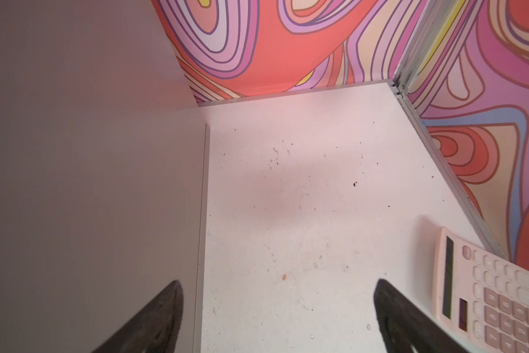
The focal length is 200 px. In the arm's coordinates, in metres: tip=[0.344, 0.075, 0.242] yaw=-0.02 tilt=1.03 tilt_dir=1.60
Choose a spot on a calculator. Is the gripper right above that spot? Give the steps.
Calculator: at (486, 292)
Going straight down, the gripper lands at: (284, 304)
Gap right in the image ~ 0.269 m
Gap up in the image ~ 0.012 m
Image right, in the arm's axes = (cos(yaw), sin(yaw)) = (cos(-0.02), sin(-0.02)) = (1.000, -0.020)
Image up, in the arm's axes = (-sin(yaw), cos(yaw)) = (0.020, 1.000)
Move = gap right * image right + gap up * image up = 0.269 * (1.000, -0.020) + 0.012 * (0.020, 1.000) = (0.269, 0.007) m
Goal = tip + move = (0.344, 0.075) + (0.269, 0.007) = (0.613, 0.082) m
Distance to move = sqrt(0.269**2 + 0.007**2) = 0.269 m
Lined up (within 0.02 m)? 0.269 >= 0.02, so no
